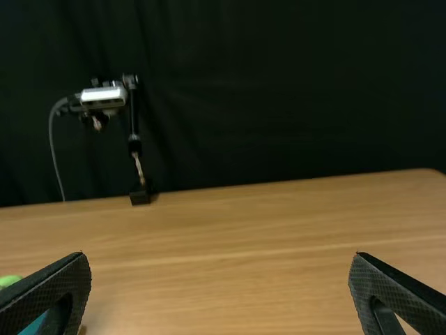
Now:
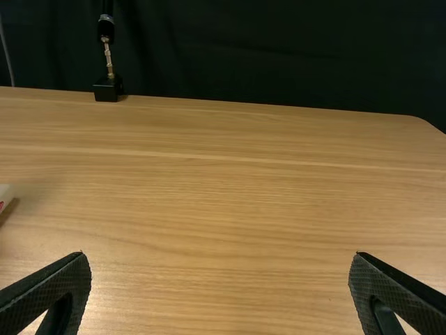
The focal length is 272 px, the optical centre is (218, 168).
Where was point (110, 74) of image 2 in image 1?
[142, 180]
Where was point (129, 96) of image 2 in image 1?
[159, 195]
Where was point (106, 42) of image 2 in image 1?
[136, 156]
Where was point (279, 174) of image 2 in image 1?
[303, 265]
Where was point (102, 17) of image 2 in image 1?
[131, 138]
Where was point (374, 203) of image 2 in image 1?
hidden
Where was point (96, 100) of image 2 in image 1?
[132, 204]
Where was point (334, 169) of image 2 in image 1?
[354, 250]
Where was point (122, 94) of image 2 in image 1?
[153, 194]
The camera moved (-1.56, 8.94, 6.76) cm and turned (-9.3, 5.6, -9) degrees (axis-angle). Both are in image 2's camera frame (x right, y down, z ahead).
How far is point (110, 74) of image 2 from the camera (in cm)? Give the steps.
In image 1: (142, 180)
Lens distortion: small
With the camera's turn undone = (142, 180) rotated by (9.3, -5.6, 9) degrees = (114, 121)
Parallax in y = 121 - 74 = 47 px
Pixels from centre = 121 - 168 = -47 px
Depth = (focal length · move down - pixels from centre · move ahead) / parallax = (272 · 8.94 - (-47) · 6.76) / 47 = (2431.68 - (-317.72)) / 47 = 2749.4 / 47 = 58.5 cm
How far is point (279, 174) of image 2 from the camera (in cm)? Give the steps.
In image 1: (303, 265)
Lens distortion: small
With the camera's turn undone = (303, 265) rotated by (9.3, -5.6, 9) degrees = (260, 225)
Parallax in y = 225 - 174 = 51 px
Pixels from centre = 225 - 168 = 57 px
Depth = (focal length · move down - pixels from centre · move ahead) / parallax = (272 · 8.94 - 57 · 6.76) / 51 = (2431.68 - 385.32) / 51 = 2046.36 / 51 = 40.1 cm
